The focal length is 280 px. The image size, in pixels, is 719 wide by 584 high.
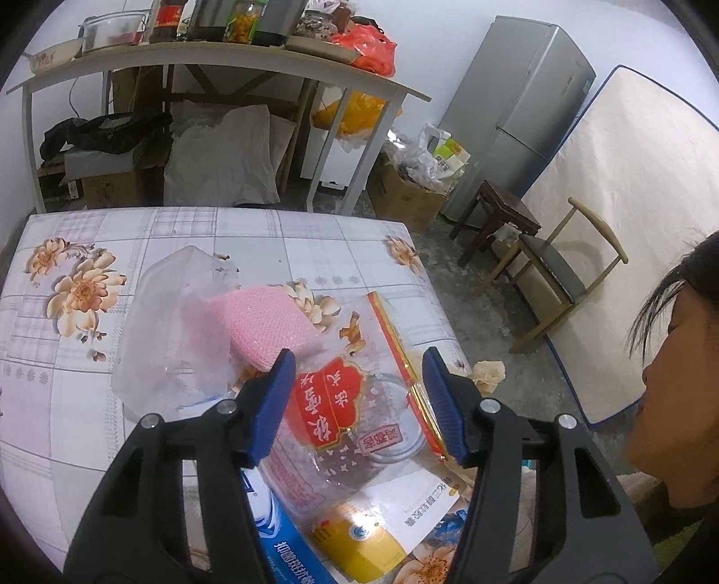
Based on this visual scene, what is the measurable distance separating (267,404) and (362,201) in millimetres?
1560

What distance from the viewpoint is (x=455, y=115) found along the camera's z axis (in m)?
1.633

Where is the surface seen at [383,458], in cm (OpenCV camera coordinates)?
(1.4, 10.5, 14.5)

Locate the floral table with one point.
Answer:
[90, 404]

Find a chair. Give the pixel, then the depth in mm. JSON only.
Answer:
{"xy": [557, 270], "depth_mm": 995}

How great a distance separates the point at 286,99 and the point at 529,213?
4.924 ft

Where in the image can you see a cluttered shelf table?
[225,54]

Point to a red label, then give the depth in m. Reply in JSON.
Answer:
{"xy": [333, 404], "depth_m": 0.159}

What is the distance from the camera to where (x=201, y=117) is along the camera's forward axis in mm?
824

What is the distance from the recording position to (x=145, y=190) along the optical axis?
72.3 centimetres

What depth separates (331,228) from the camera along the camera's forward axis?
44.3 centimetres

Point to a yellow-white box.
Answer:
(373,530)

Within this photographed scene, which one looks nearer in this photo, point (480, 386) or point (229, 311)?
point (229, 311)

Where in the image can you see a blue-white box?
[288, 548]

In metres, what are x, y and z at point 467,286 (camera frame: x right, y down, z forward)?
(0.560, -0.001, 1.381)

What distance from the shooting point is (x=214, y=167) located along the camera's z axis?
2.993 feet

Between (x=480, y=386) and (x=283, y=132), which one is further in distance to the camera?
(x=283, y=132)

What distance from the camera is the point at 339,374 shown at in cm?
16.7

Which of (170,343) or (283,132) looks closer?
(170,343)

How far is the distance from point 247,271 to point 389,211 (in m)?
1.189

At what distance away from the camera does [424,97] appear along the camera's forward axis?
19.44 inches

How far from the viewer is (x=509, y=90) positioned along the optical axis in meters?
1.166

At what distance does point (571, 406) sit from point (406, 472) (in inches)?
58.19
